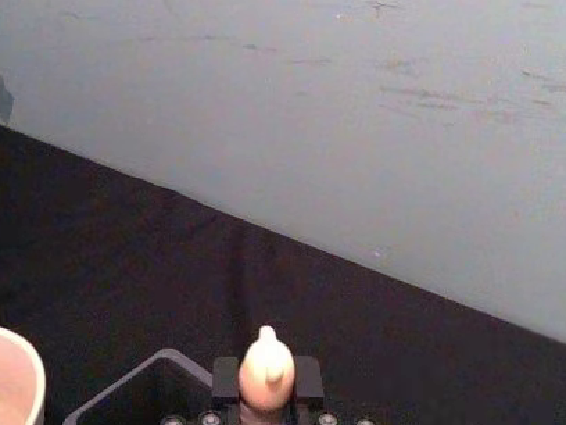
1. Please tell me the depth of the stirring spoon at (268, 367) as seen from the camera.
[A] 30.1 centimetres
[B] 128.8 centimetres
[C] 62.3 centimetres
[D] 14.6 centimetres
[D]
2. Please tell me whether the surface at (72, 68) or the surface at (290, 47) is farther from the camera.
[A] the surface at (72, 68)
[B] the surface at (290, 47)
[A]
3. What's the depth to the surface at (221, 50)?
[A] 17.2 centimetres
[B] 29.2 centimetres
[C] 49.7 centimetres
[C]
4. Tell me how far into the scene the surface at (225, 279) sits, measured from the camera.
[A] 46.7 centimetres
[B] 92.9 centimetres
[A]
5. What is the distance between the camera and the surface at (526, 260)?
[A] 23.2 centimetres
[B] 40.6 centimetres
[B]
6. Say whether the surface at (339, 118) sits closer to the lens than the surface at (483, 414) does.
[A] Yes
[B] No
[B]
